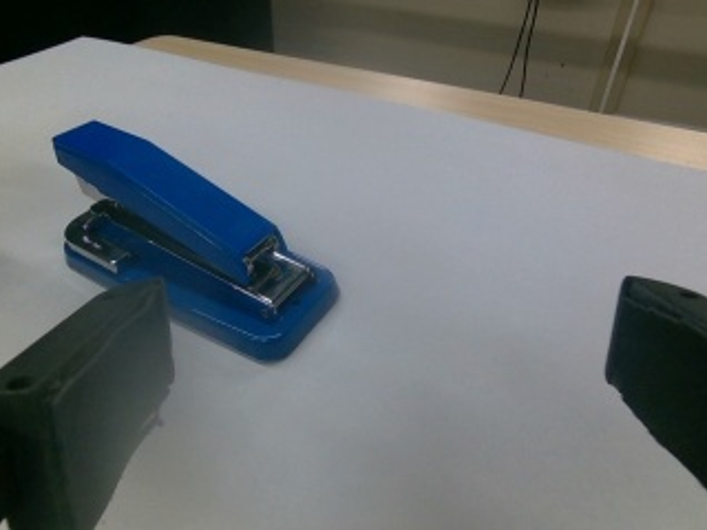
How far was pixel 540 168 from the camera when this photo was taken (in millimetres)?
279

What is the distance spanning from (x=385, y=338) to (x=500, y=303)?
52 mm

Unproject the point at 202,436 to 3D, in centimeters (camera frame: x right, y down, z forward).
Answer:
(-5.1, 5.8, 16.0)

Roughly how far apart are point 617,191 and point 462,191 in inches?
3.24

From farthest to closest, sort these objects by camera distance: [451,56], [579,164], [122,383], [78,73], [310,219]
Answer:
[451,56]
[78,73]
[579,164]
[310,219]
[122,383]

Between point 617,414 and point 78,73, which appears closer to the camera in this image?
point 617,414

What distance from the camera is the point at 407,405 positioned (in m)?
0.166

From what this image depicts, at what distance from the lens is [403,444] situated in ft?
0.512

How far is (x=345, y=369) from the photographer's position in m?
0.179

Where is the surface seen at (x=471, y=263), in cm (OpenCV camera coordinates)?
(5.4, 0.0, 22.1)

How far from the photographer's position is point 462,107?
0.399 meters

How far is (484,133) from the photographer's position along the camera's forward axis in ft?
1.031

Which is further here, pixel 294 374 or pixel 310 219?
pixel 310 219

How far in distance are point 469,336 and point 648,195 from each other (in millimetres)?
146

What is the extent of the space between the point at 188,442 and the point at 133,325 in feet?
0.324

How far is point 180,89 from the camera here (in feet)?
1.285

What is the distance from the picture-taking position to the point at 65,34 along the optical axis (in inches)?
32.49
